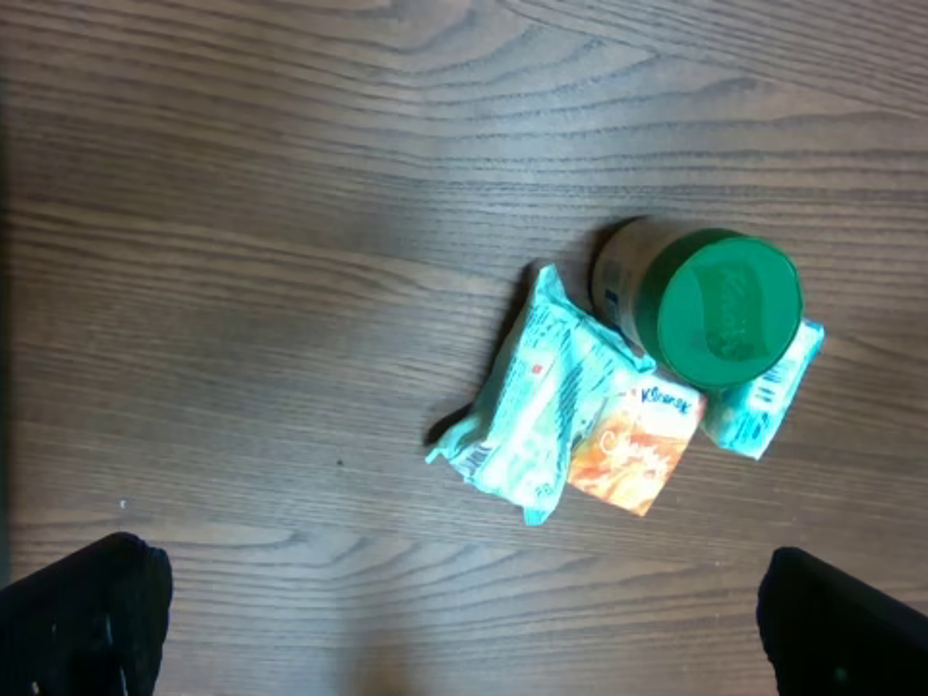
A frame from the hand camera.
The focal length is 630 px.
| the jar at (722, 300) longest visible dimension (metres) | 0.097 |
